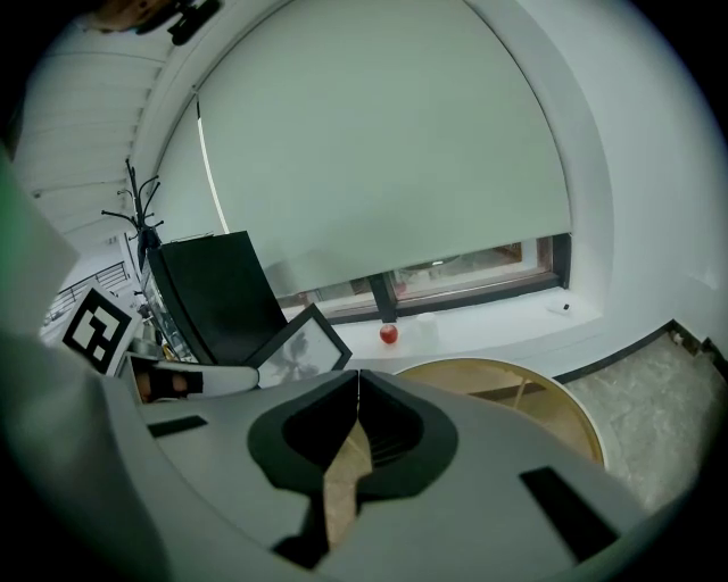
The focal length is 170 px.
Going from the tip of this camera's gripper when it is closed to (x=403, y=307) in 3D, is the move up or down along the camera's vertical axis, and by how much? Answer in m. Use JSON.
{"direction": "down", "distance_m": 0.045}

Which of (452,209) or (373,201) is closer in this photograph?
(452,209)

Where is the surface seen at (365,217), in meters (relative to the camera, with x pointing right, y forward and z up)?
(0.011, 0.643, 0.277)

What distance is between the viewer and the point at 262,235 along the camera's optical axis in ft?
2.739

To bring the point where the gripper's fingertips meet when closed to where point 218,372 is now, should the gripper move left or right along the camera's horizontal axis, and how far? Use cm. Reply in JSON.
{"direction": "left", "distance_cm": 13.2}

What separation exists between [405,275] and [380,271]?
0.296m

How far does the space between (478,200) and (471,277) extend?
46.7 cm

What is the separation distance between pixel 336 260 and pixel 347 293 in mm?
419

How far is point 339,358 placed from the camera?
0.271 m

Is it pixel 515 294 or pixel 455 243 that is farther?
pixel 515 294

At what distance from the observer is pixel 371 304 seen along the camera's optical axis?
1025 mm

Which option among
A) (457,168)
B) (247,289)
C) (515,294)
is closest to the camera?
(457,168)

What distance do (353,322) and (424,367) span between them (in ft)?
1.908

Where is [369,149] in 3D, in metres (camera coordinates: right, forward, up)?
(0.023, 0.533, 0.513)

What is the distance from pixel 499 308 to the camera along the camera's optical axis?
2.084 ft

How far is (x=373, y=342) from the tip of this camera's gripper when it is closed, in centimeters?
68.2

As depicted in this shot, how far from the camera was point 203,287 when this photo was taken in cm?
42.2

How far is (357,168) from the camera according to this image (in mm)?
575

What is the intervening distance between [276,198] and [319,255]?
13.87 inches

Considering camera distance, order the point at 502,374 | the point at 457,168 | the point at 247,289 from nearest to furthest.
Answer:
the point at 502,374
the point at 457,168
the point at 247,289

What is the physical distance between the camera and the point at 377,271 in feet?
2.364

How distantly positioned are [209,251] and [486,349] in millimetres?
990

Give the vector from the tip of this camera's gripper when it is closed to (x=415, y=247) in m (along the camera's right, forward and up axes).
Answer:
(0.209, 0.524, 0.210)

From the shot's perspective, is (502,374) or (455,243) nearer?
(502,374)

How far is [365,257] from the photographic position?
712 mm

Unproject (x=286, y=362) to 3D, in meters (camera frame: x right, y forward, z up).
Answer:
(-0.102, 0.207, -0.098)

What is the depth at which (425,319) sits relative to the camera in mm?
614
